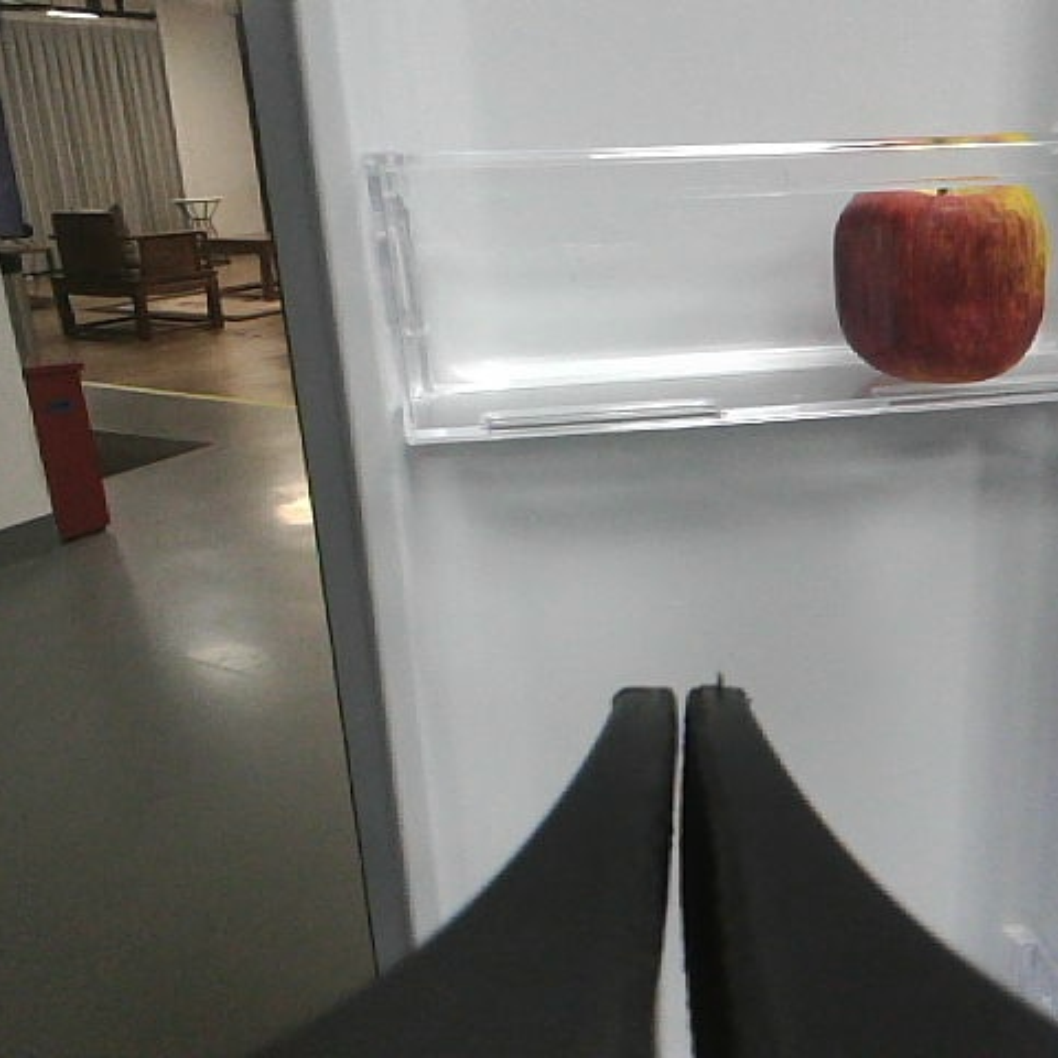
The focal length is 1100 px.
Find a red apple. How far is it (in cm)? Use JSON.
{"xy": [942, 283], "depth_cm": 36.9}
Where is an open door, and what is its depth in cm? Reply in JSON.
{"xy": [754, 596], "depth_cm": 48.4}
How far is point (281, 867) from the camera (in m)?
1.897
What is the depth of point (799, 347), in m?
0.444
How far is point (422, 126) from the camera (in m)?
0.396
